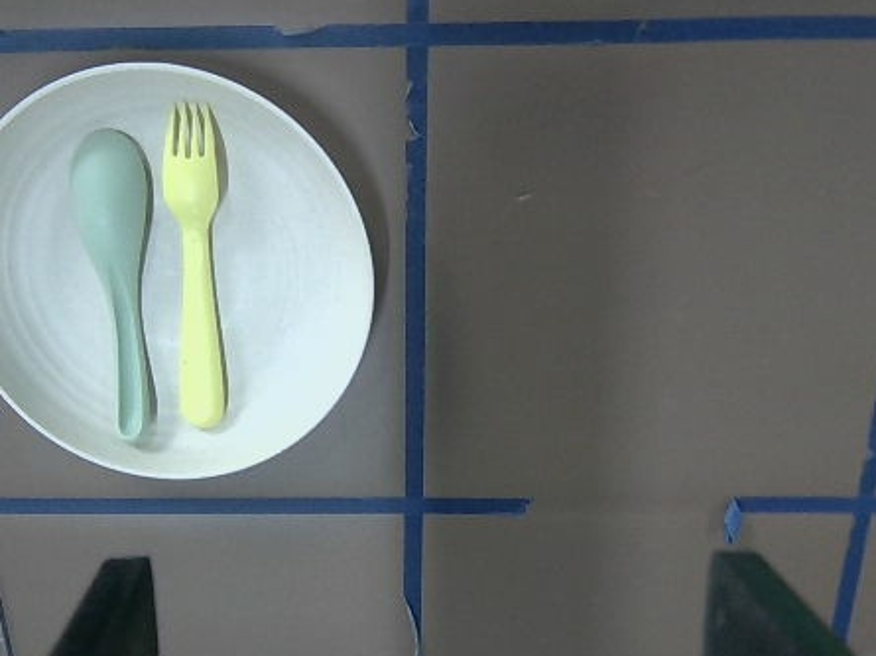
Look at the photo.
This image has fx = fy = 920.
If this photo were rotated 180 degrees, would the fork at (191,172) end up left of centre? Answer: No
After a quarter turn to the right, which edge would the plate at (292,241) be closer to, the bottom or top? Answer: Top
